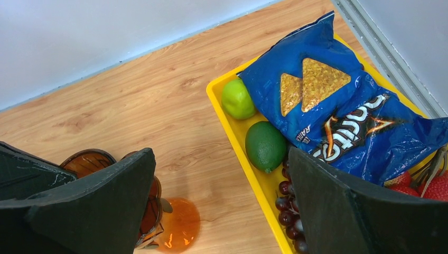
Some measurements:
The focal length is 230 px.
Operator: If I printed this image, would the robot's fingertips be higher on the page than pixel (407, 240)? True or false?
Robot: true
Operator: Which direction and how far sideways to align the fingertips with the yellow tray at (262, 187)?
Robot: 6.6 cm right
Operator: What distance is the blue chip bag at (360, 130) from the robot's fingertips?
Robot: 21.2 cm
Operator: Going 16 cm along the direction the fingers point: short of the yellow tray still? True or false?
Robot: false
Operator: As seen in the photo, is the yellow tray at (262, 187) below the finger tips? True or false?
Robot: true
